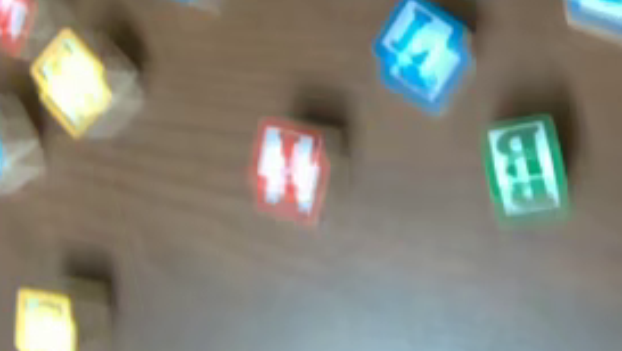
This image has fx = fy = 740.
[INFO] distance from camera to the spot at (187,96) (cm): 37.0
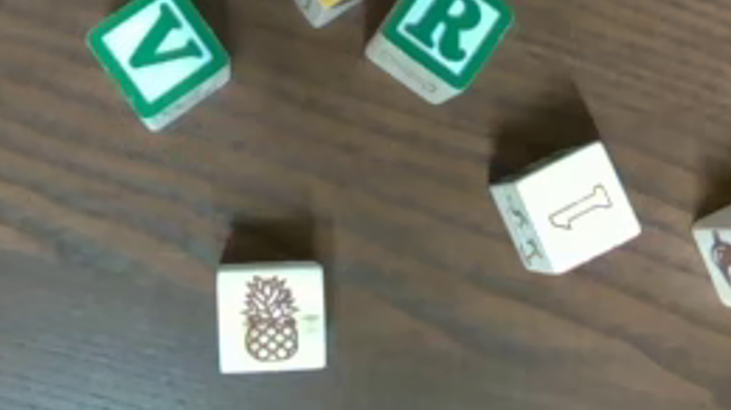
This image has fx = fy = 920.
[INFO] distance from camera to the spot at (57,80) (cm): 27.8
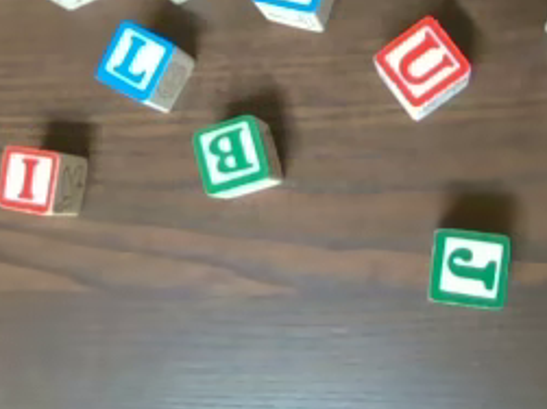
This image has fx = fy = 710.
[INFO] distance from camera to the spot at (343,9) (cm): 33.5
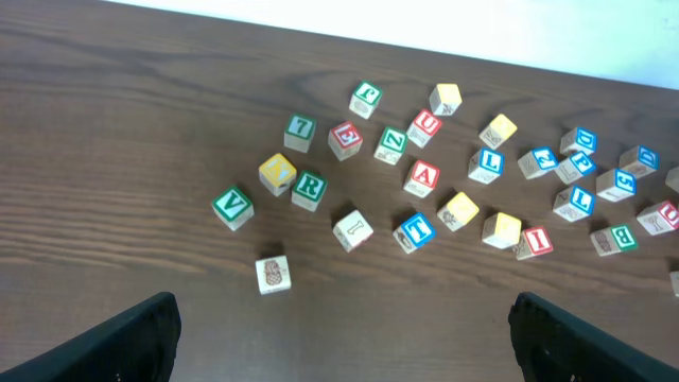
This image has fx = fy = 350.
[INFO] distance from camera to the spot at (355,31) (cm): 50.3
